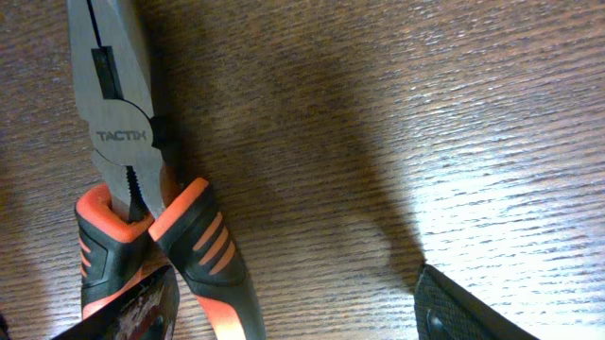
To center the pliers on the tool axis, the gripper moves 0.04 metres left and 0.03 metres up.
